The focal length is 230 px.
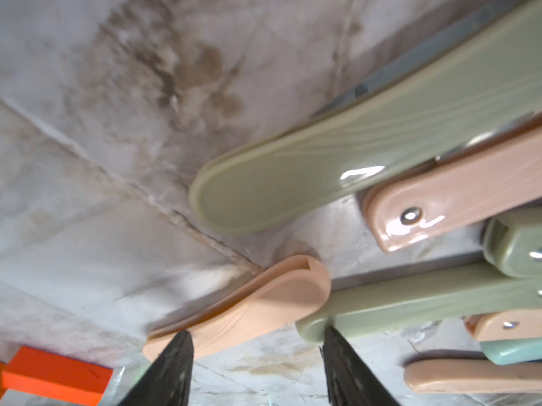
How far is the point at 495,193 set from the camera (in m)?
0.061

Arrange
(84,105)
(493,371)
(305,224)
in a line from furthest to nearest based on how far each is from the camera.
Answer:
1. (493,371)
2. (305,224)
3. (84,105)

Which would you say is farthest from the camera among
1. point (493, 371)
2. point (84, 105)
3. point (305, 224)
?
point (493, 371)

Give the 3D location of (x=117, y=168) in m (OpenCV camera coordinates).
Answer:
(-0.044, -0.009, 0.064)

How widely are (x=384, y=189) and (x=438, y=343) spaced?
0.103 m

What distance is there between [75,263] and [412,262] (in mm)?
128

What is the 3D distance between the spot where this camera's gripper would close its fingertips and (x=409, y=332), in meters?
0.075

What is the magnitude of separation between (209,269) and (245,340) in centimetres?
3.5

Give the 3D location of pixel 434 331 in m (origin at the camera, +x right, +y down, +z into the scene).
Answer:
(0.078, 0.058, 0.113)

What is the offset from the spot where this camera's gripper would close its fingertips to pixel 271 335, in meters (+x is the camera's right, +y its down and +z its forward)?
(0.005, 0.009, 0.019)

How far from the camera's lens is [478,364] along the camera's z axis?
0.127 meters

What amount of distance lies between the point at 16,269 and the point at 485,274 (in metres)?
0.177

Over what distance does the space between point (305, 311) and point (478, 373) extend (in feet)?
0.373

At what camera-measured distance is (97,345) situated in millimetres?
116

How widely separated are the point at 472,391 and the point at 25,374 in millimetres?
238

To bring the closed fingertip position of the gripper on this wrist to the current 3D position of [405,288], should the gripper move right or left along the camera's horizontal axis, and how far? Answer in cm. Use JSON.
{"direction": "right", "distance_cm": 5.5}

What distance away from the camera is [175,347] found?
0.257 feet

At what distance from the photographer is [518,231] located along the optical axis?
7.1cm

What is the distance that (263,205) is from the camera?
60mm

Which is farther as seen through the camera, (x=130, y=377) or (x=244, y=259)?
(x=130, y=377)

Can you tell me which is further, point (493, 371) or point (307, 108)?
point (493, 371)

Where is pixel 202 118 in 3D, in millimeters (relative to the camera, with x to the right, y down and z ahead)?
(-18, -20, 58)

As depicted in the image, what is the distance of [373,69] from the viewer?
54mm

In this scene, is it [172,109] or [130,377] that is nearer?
[172,109]

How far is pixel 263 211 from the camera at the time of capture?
2.42 inches

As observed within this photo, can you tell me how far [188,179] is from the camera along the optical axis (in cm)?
6.6

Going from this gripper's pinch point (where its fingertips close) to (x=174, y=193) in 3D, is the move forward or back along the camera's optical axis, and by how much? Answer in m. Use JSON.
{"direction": "back", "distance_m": 0.025}
